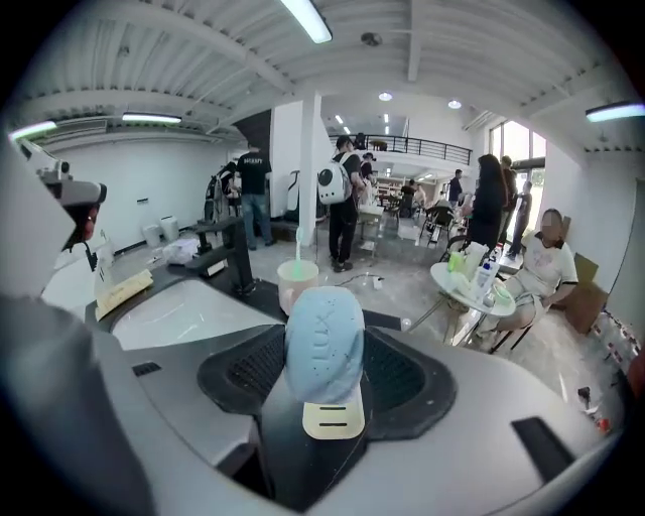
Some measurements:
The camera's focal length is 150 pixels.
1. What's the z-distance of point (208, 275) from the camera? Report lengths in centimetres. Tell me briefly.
The z-distance from the camera to point (208, 275) is 40.1 cm.
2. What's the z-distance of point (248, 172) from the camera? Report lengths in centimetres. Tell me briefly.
The z-distance from the camera to point (248, 172) is 200.9 cm.
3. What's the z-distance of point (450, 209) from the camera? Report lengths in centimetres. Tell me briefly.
The z-distance from the camera to point (450, 209) is 191.8 cm.
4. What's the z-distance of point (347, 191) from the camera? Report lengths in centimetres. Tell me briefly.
The z-distance from the camera to point (347, 191) is 144.6 cm.
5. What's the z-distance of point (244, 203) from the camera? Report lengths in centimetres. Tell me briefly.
The z-distance from the camera to point (244, 203) is 221.5 cm.
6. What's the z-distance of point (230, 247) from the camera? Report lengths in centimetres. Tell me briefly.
The z-distance from the camera to point (230, 247) is 32.1 cm.
